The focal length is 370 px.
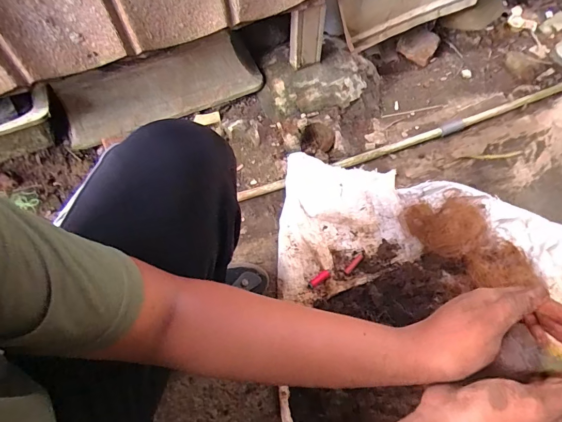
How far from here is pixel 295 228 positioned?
852mm

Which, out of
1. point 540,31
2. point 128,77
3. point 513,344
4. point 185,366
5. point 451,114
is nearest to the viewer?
point 513,344

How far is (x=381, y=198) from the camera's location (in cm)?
87.3

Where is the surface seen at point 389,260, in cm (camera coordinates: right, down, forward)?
(24.2, 11.1, 82.3)

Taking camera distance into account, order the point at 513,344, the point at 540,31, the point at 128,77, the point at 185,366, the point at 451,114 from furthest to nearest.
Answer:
1. the point at 540,31
2. the point at 451,114
3. the point at 128,77
4. the point at 185,366
5. the point at 513,344

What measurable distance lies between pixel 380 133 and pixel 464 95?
301 millimetres

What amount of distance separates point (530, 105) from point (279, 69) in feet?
2.305

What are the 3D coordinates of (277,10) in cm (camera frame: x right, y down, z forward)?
(-0.7, -40.8, 75.3)

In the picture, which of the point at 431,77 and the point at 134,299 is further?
the point at 431,77

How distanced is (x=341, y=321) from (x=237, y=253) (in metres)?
0.515

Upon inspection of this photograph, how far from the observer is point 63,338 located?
0.961ft

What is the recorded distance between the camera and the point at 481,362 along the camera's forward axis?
0.309 meters

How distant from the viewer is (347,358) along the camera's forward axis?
13.49 inches

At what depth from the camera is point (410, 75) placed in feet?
3.584

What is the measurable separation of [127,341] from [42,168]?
0.743 meters

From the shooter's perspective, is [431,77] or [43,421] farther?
[431,77]

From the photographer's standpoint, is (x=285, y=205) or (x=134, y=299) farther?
(x=285, y=205)

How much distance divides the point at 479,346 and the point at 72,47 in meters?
0.748

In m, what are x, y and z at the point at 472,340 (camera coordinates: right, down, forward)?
(0.161, 0.109, 0.310)

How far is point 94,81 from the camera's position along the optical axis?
33.29 inches

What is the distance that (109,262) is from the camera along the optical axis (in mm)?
325

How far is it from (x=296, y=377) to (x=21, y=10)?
26.49 inches

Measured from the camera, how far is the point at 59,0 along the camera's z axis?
1.935 ft
